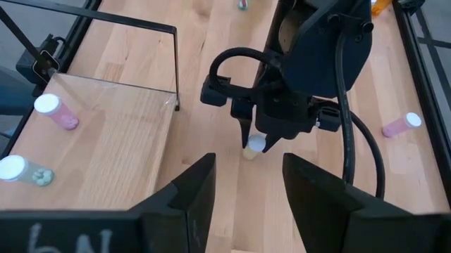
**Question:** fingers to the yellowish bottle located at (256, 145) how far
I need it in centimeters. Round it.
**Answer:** 23cm

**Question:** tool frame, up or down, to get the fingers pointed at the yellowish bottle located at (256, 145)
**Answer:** down

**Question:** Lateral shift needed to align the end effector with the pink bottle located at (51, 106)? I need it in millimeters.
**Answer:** 219mm left

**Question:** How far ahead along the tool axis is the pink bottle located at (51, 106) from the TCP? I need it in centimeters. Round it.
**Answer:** 17cm

